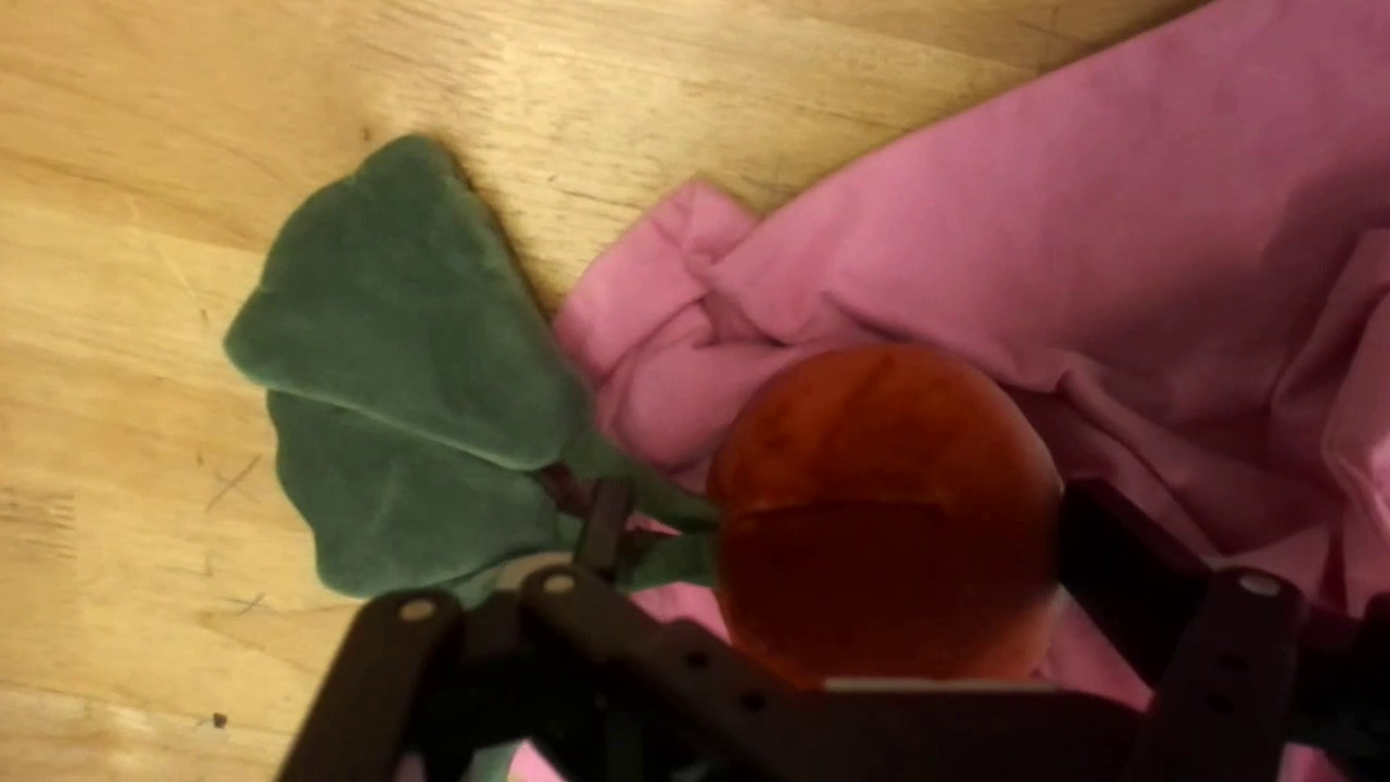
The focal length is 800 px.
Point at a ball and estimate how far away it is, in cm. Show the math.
Location: (892, 457)
Edges: (721, 517), (1058, 509)
Apparent size = sqrt((1058 - 721)^2 + (517 - 509)^2) = 337 px
Actual size ≈ 6.5 cm
Depth = focal length * actual size / apparent size = 800 * 6.5 / 337 = 15.4 cm
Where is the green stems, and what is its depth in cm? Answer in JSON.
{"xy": [664, 490], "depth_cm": 17.4}
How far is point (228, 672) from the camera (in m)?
0.243
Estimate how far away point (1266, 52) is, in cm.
16.4
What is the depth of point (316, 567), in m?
0.211
